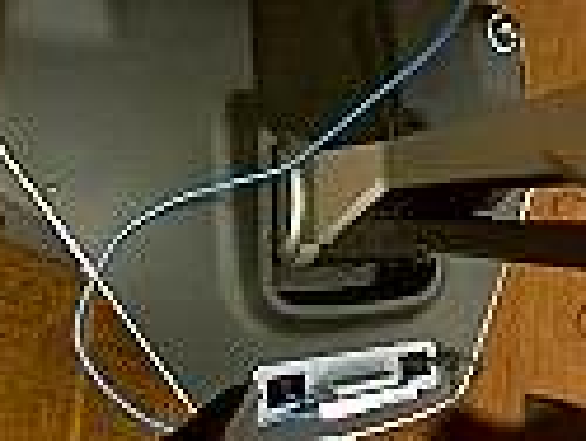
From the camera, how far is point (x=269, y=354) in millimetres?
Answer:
~426 mm.
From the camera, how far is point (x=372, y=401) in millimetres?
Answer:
~436 mm.
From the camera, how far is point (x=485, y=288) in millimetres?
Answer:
~531 mm.
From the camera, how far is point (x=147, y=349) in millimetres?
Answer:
~382 mm.
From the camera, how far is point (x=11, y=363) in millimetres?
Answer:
~627 mm.
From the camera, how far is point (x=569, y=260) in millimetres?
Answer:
~176 mm.
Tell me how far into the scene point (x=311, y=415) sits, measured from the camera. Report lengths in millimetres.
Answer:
~425 mm.
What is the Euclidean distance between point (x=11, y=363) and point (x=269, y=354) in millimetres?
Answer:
~431 mm.
